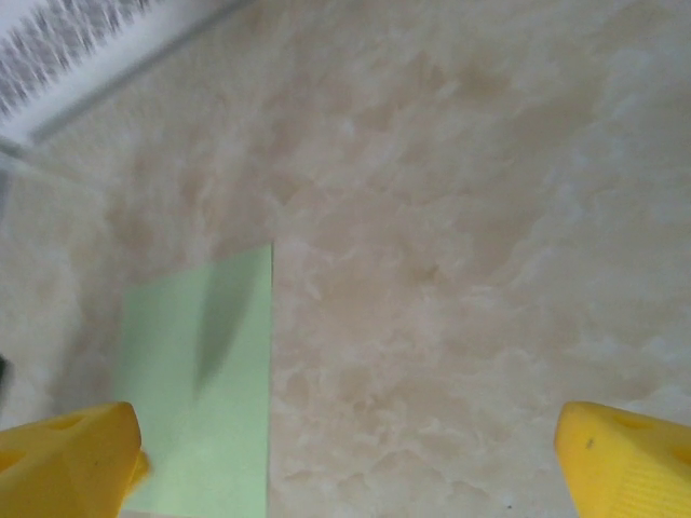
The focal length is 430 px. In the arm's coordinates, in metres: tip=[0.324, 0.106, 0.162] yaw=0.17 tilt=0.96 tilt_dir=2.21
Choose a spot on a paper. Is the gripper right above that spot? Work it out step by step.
Paper: at (206, 368)
Where the gripper would land: (508, 425)
Gap right in the image ≈ -0.224 m
Gap up in the image ≈ 0.044 m
Image right, in the arm's axes = (cos(yaw), sin(yaw)) = (cos(0.17), sin(0.17)) = (0.986, 0.169)
Image up, in the arm's axes = (-sin(yaw), cos(yaw)) = (-0.169, 0.986)
Move = gap right × image right + gap up × image up = -0.224 × (0.986, 0.169) + 0.044 × (-0.169, 0.986) = (-0.228, 0.006) m
Goal = tip + move = (0.324, 0.106) + (-0.228, 0.006) = (0.096, 0.112) m
Distance to move = √((-0.228)² + 0.006²) = 0.228 m
Lined up (within 0.02 m)? 0.228 ≥ 0.02, so no
